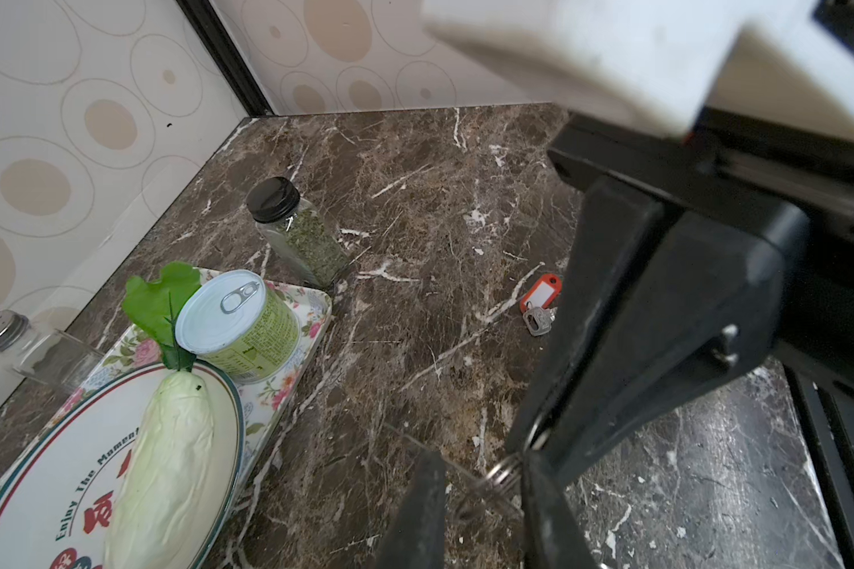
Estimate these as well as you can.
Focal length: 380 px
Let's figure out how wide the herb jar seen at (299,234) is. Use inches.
Just about 2.1 inches.
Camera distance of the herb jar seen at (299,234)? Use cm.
Looks like 35.1 centimeters.
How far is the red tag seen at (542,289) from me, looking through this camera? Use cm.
Looks like 35.6 centimeters.
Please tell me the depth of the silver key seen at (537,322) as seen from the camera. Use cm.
I'd say 33.6 centimeters.
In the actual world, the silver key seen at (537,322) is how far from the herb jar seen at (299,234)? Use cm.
Looks like 22.9 centimeters.
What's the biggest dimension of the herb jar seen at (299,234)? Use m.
Best guess, 0.117 meters.
